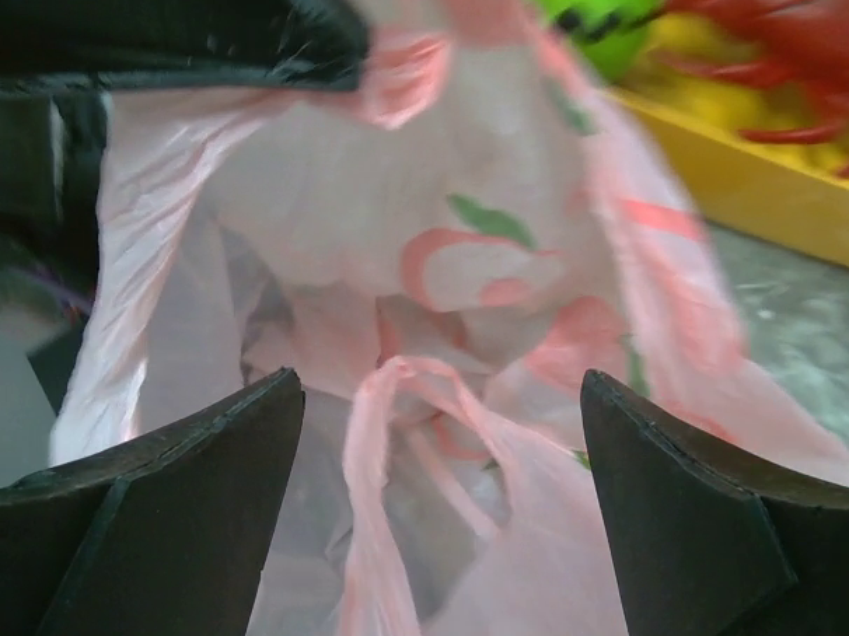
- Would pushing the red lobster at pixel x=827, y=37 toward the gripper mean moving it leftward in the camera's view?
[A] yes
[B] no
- A
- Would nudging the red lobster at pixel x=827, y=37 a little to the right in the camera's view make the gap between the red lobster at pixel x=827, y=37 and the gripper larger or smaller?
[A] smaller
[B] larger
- B
